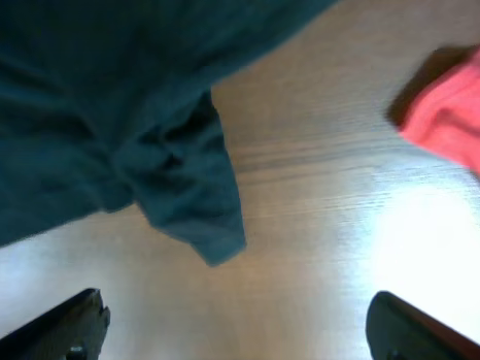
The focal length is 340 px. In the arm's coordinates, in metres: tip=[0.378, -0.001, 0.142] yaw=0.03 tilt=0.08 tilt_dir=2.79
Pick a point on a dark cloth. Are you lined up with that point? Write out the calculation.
Dark cloth: pixel (66, 124)
Going straight down, the gripper lands at: (252, 152)
Error right in the image ≈ -0.129 m
Error up in the image ≈ 0.017 m
Image right, in the arm's axes = (cos(yaw), sin(yaw)) = (cos(0.03), sin(0.03)) = (1.000, 0.030)
Image up, in the arm's axes = (-sin(yaw), cos(yaw)) = (-0.030, 1.000)
Move = error right · image right + error up · image up = -0.129 · (1.000, 0.030) + 0.017 · (-0.030, 1.000) = (-0.130, 0.013) m
Goal = tip + move = (0.378, -0.001) + (-0.130, 0.013) = (0.248, 0.012) m
Length of the move = √((-0.130)² + 0.013²) = 0.131 m
Lined up (within 0.02 m)? 0.131 ≥ 0.02, so no
